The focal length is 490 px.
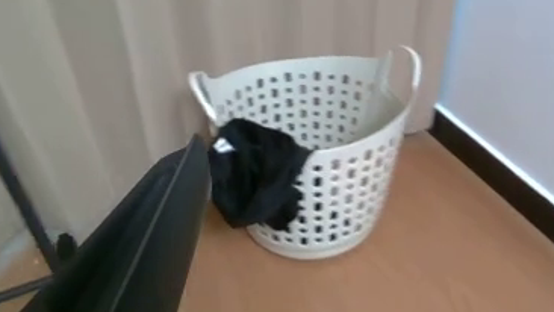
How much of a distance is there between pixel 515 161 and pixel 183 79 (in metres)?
0.806

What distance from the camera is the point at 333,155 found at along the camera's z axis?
857 mm

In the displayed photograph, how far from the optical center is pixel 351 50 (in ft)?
3.873

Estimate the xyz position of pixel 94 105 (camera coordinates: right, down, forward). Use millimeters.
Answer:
(-363, -102, 1067)

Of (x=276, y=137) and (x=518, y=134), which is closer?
(x=276, y=137)

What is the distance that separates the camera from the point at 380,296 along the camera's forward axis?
992 mm

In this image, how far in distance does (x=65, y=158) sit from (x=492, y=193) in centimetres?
101.6

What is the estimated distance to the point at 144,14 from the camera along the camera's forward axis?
967 millimetres

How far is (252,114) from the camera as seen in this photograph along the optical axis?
1164 mm

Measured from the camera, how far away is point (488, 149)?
48.30 inches

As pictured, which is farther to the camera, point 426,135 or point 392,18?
point 426,135

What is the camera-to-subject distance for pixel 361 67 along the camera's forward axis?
3.772 feet

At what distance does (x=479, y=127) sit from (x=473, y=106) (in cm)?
5.9

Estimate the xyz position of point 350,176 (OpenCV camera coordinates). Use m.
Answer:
(0.142, 0.038, 0.912)

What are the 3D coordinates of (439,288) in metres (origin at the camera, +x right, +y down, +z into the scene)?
(0.350, 0.284, 0.997)

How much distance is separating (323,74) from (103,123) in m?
0.495

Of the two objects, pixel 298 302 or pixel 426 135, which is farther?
pixel 426 135

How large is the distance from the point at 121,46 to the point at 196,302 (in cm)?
51.5

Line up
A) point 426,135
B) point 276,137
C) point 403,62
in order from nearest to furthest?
point 276,137 < point 403,62 < point 426,135

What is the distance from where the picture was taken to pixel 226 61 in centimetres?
108.6

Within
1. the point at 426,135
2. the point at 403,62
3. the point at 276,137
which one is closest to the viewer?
the point at 276,137

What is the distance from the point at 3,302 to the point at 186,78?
23.20 inches

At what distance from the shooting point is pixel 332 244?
39.93 inches
